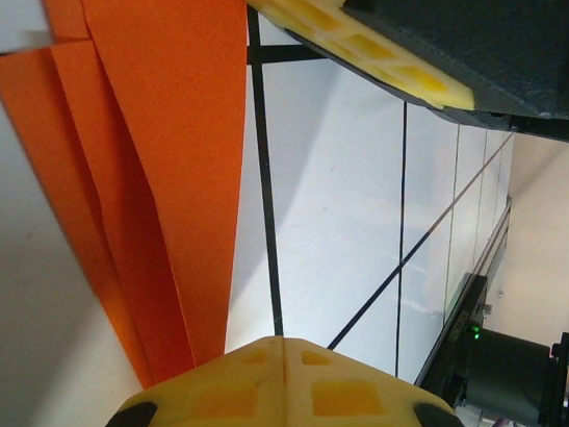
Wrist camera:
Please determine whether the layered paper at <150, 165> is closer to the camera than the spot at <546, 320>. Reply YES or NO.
YES

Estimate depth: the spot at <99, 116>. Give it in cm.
6.3

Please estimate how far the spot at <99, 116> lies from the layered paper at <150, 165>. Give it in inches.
0.5

